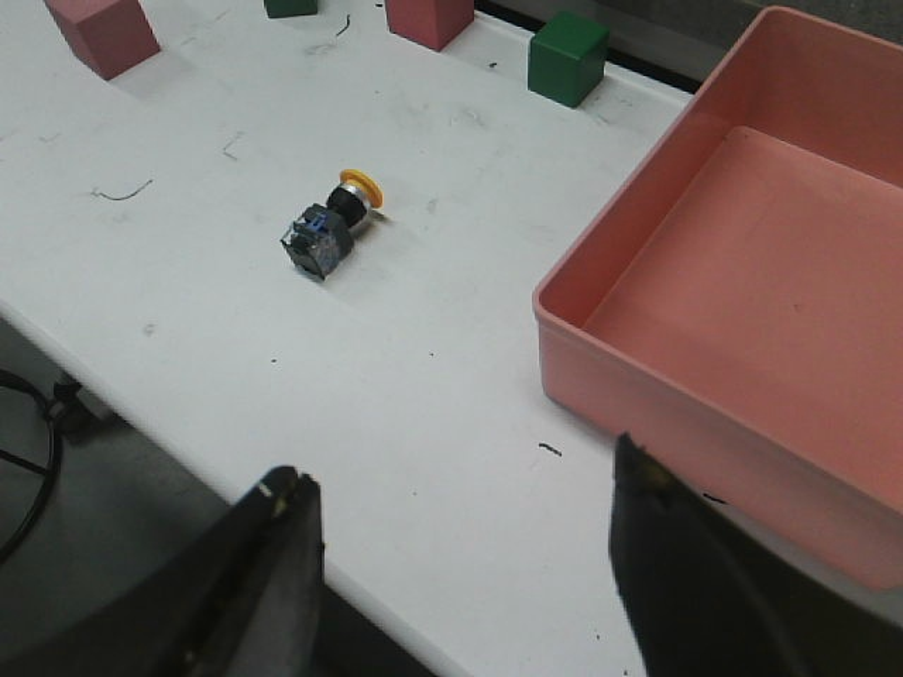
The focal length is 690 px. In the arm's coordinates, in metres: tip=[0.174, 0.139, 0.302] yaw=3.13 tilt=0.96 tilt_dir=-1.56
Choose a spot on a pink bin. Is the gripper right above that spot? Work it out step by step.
Pink bin: at (723, 313)
Spot straight below the gripper: below the image
Error right in the image ≈ 0.166 m
Error up in the image ≈ 0.228 m
Image right, in the arm's axes = (cos(yaw), sin(yaw)) = (cos(3.13), sin(3.13)) = (-1.000, 0.012)
Image up, in the arm's axes = (-sin(yaw), cos(yaw)) = (-0.012, -1.000)
Move = error right · image right + error up · image up = 0.166 · (-1.000, 0.012) + 0.228 · (-0.012, -1.000) = (-0.169, -0.226) m
Target = tip + move = (0.174, 0.139) + (-0.169, -0.226) = (0.005, -0.087) m
Length of the move = √((-0.169)² + (-0.226)²) = 0.282 m
Lined up (within 0.02 m)? 0.282 ≥ 0.02, so no
